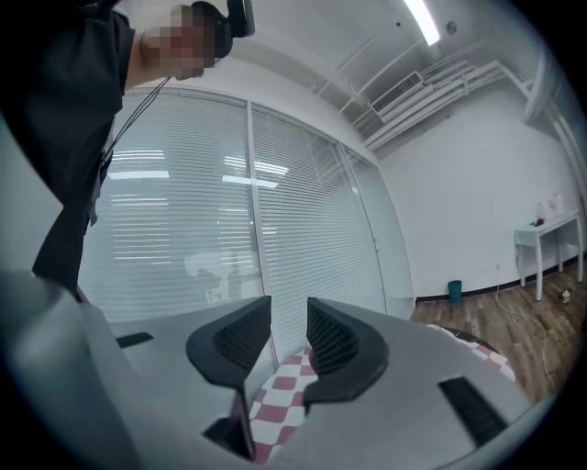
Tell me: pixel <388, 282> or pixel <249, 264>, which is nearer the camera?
Pixel <249, 264>.
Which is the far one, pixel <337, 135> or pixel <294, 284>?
Pixel <337, 135>.
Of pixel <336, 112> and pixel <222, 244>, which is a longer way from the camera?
Farther: pixel <336, 112>
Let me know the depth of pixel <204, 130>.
Roughly 61.6 centimeters.
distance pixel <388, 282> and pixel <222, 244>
149.8 centimeters
